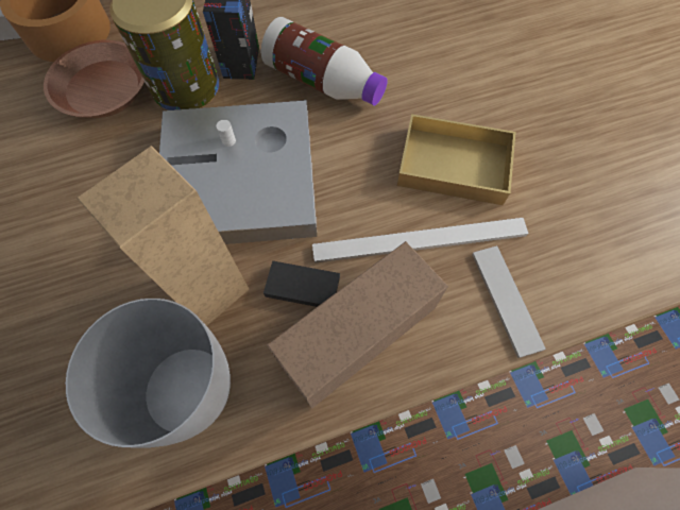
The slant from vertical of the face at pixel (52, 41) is 0 deg.
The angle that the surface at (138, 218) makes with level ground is 0 deg.
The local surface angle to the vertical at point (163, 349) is 14 deg.
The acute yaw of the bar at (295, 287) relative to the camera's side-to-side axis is 11 deg.
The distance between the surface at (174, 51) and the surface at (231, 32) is 6.6 cm.
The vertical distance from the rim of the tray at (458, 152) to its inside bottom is 2.0 cm.
